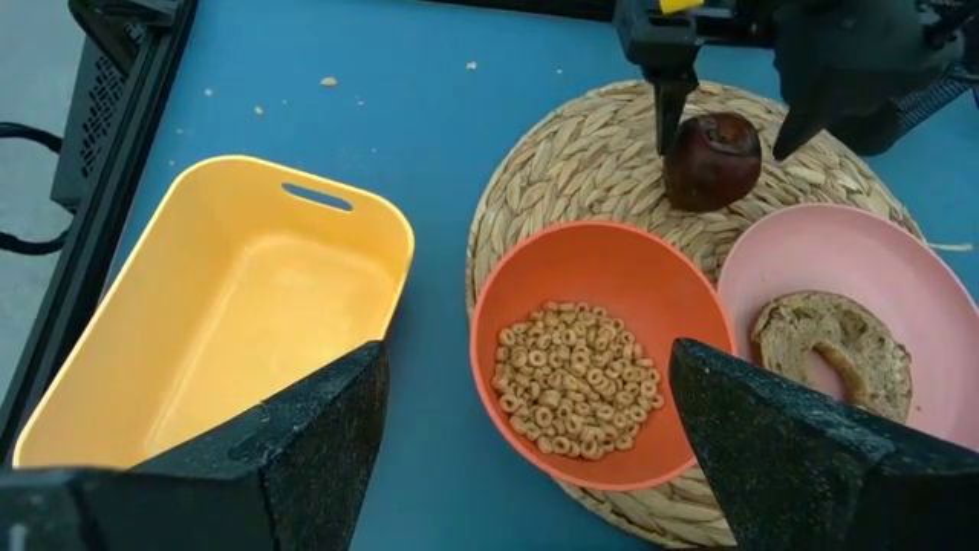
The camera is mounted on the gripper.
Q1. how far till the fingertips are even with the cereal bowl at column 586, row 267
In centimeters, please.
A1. 20.8

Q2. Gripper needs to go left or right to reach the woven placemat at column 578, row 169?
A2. right

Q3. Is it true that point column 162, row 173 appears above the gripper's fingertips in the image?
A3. Yes

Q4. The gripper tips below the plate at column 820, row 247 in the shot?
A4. Yes

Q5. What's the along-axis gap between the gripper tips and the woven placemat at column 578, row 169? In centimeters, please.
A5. 30.1

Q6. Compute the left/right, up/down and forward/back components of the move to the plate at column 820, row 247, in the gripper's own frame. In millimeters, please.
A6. 235 to the right, 47 down, 260 forward

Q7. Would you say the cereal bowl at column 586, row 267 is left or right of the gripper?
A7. right

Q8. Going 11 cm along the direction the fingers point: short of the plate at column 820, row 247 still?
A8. Yes

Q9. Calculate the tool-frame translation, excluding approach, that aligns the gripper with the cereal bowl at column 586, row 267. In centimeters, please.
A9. 4.9 to the right, 4.6 down

